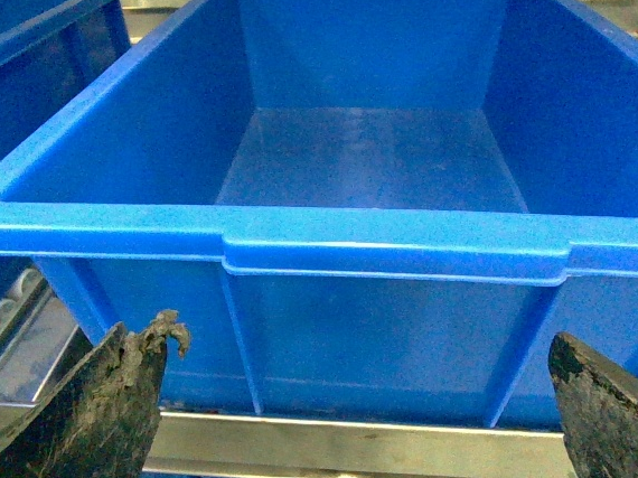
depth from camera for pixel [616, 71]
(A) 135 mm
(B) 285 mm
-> (B) 285 mm
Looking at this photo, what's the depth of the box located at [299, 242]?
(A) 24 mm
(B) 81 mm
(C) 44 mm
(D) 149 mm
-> (D) 149 mm
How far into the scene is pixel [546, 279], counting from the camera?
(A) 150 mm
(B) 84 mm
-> (A) 150 mm
